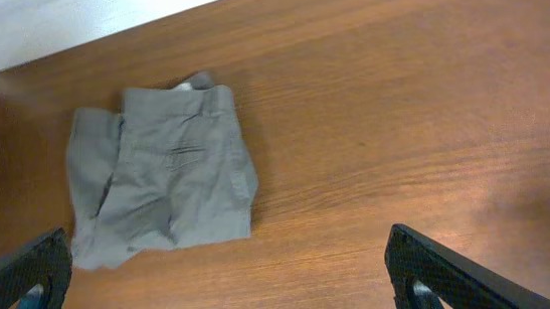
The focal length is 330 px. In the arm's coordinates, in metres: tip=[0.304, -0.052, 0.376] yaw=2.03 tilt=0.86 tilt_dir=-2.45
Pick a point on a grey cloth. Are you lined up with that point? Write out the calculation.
Grey cloth: at (162, 174)
Going straight down, the gripper lands at: (302, 254)
Gap right in the picture ≈ -0.197 m
Gap up in the picture ≈ 0.110 m
Picture right, in the arm's axes = (cos(yaw), sin(yaw)) = (cos(2.03), sin(2.03)) = (-0.443, 0.896)
Picture up, in the arm's axes = (-sin(yaw), cos(yaw)) = (-0.896, -0.443)
Move = gap right · picture right + gap up · picture up = -0.197 · (-0.443, 0.896) + 0.110 · (-0.896, -0.443) = (-0.011, -0.225) m
Goal = tip + move = (0.304, -0.052) + (-0.011, -0.225) = (0.293, -0.277) m
Length of the move = √((-0.011)² + (-0.225)²) = 0.225 m
Lined up (within 0.02 m)? 0.225 ≥ 0.02, so no
